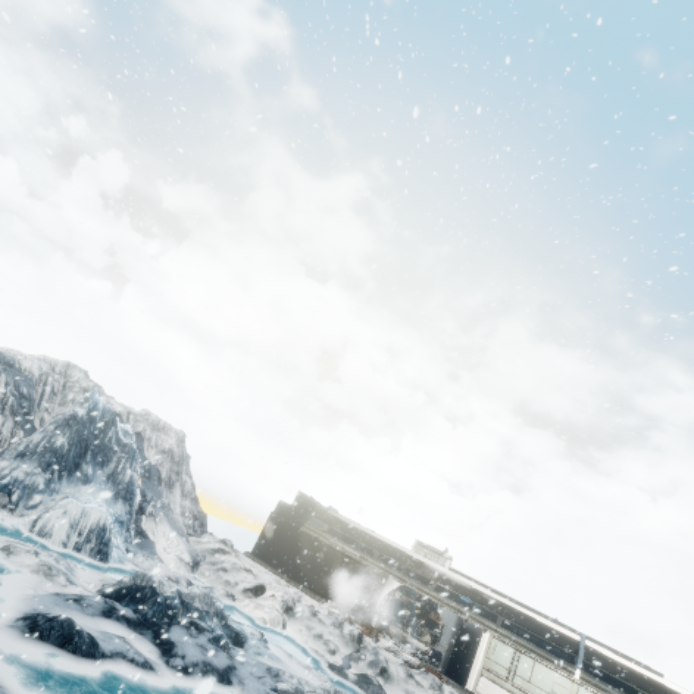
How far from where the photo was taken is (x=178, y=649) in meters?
12.5

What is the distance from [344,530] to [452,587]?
24.0ft

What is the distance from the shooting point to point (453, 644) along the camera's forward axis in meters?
23.8

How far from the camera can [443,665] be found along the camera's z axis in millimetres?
23386

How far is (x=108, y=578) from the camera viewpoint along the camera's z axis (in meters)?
15.4

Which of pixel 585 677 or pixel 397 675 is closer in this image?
pixel 397 675

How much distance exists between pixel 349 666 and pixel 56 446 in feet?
51.8

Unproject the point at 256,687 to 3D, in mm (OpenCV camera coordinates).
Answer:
(-2543, 9514, 13111)

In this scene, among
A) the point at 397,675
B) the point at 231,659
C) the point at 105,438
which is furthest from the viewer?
the point at 105,438

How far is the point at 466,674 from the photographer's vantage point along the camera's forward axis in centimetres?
2310

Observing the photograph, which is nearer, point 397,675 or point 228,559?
point 397,675

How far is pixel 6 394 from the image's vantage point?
21.2 m

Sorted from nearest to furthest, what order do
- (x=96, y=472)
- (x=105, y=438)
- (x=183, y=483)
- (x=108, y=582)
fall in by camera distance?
(x=108, y=582) < (x=96, y=472) < (x=105, y=438) < (x=183, y=483)

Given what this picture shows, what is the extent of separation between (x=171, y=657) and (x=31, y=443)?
12964 millimetres

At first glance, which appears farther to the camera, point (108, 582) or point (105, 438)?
point (105, 438)

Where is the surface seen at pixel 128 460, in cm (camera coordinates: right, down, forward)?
(-1114, 586, 2359)

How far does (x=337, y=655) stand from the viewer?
66.8 feet

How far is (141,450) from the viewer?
2703 cm

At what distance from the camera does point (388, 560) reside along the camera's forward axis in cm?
3315

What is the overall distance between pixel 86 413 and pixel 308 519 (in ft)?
49.3

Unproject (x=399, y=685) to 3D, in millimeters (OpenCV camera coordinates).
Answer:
(2134, 14177, 19839)

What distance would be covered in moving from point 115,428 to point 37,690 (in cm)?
1716

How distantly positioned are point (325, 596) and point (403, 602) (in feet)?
28.9
